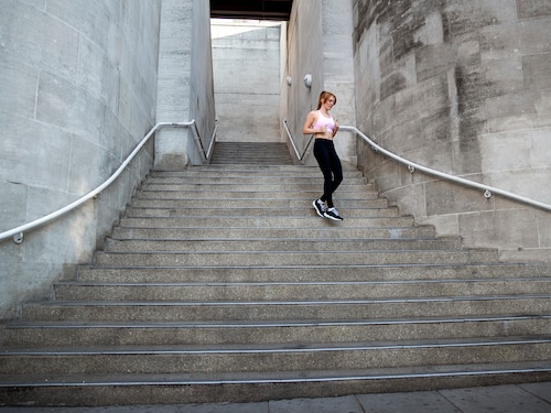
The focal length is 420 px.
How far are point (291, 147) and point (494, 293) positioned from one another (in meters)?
10.4

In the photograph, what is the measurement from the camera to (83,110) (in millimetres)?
4410

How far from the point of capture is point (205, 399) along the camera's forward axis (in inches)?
102

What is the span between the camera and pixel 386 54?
6.66 meters

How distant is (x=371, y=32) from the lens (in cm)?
722

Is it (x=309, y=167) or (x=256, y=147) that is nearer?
(x=309, y=167)

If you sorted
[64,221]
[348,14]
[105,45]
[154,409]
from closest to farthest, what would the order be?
1. [154,409]
2. [64,221]
3. [105,45]
4. [348,14]

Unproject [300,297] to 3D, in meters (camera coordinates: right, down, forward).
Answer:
(0.23, 0.84, 3.82)

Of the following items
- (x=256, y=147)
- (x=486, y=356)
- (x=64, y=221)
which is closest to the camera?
(x=486, y=356)

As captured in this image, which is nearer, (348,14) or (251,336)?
(251,336)

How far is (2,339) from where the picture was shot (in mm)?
3169

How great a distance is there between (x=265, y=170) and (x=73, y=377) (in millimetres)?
4938

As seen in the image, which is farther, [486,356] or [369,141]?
[369,141]

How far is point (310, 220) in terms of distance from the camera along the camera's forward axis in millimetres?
5460

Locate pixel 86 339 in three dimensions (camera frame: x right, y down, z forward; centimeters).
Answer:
(-141, 100, 317)

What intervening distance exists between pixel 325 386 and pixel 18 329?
7.59 feet

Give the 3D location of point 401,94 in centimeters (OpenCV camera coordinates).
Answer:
(192, -171, 624)

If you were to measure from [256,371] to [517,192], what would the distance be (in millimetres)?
3779

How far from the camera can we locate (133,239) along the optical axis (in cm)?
481

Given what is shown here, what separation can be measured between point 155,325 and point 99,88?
292 centimetres

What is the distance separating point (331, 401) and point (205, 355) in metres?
0.90

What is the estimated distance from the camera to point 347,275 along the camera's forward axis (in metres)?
4.19

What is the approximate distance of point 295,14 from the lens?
45.4 ft
